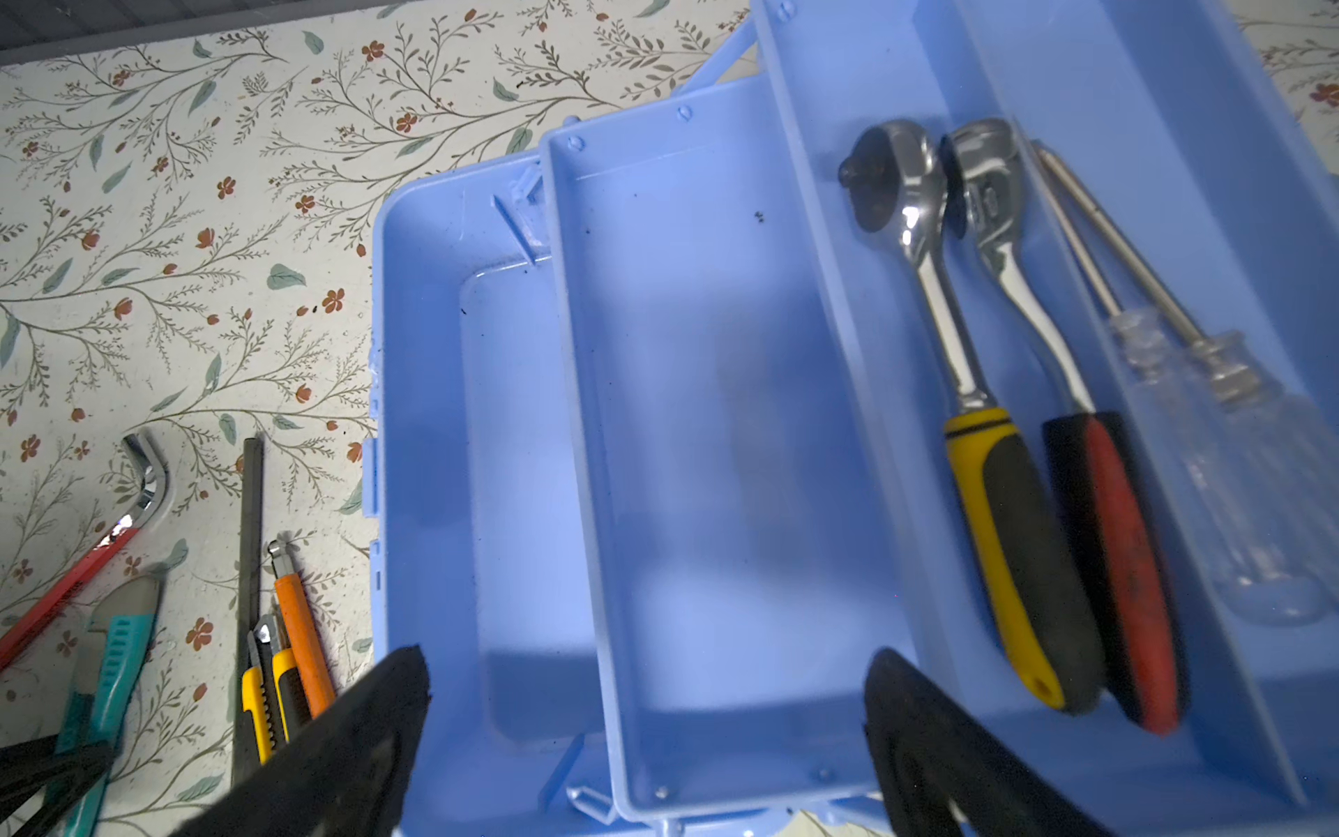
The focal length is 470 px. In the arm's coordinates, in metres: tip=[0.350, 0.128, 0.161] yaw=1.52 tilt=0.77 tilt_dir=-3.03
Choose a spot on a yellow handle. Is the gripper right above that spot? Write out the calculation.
Yellow handle: pixel (1039, 602)
Where the gripper would land: (673, 626)
Gap right in the image: about 0.089 m
Gap up in the image: about 0.012 m
Image right, in the arm's axes = (cos(yaw), sin(yaw)) = (cos(1.52), sin(1.52)) = (0.051, 0.999)
Image up, in the arm's axes = (-sin(yaw), cos(yaw)) = (-0.999, 0.051)
Move = gap right * image right + gap up * image up = 0.089 * (0.051, 0.999) + 0.012 * (-0.999, 0.051) = (-0.007, 0.090) m
Target = tip + move = (0.350, 0.128) + (-0.007, 0.090) = (0.343, 0.218) m
Length of the move = sqrt((-0.007)^2 + 0.090^2) = 0.090 m
Lined up (within 0.02 m)? 0.090 >= 0.02, so no
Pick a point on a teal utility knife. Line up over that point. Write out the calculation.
Teal utility knife: pixel (114, 646)
Where the gripper would land: (673, 626)
Gap right in the image: about -0.335 m
Gap up in the image: about -0.024 m
Image right, in the arm's axes = (cos(yaw), sin(yaw)) = (cos(1.52), sin(1.52)) = (0.051, 0.999)
Image up, in the arm's axes = (-sin(yaw), cos(yaw)) = (-0.999, 0.051)
Move = gap right * image right + gap up * image up = -0.335 * (0.051, 0.999) + (-0.024) * (-0.999, 0.051) = (0.007, -0.336) m
Target = tip + move = (0.350, 0.128) + (0.007, -0.336) = (0.357, -0.208) m
Length of the move = sqrt(0.007^2 + (-0.336)^2) = 0.336 m
Lined up before the move (within 0.02 m)? 0.336 >= 0.02, so no
